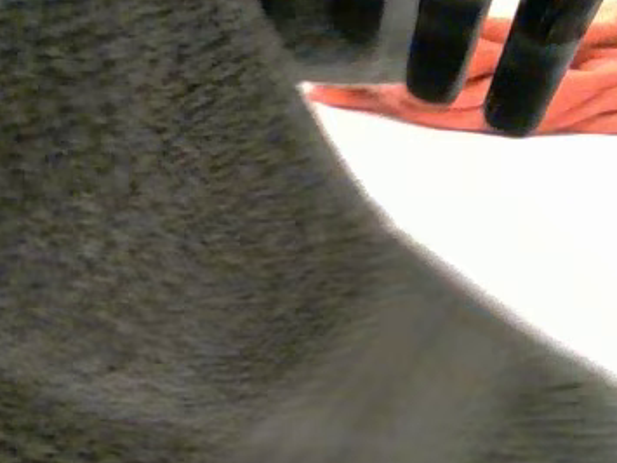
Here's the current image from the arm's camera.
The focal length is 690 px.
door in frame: 0
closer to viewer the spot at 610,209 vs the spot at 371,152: spot at 610,209
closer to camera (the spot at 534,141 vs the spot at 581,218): spot at 581,218
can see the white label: 0
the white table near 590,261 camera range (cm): 29
